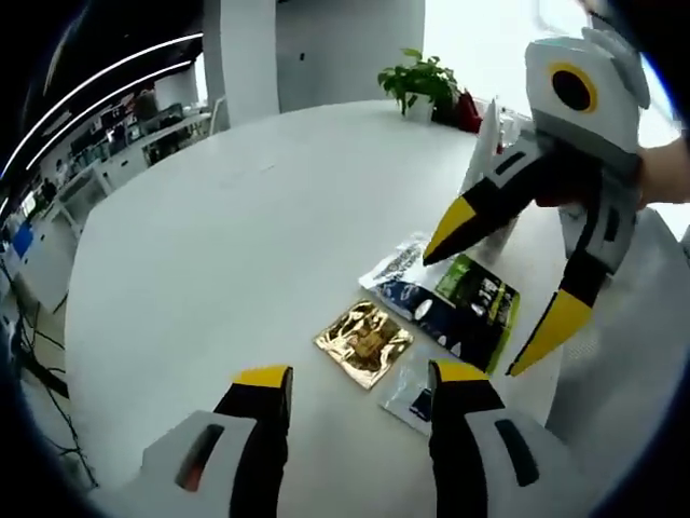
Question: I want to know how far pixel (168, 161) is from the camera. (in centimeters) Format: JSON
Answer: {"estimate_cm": 58.2}

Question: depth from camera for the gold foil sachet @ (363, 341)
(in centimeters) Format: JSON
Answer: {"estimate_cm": 18.6}

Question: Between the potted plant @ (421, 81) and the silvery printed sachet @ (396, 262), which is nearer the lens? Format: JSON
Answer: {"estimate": "silvery printed sachet"}

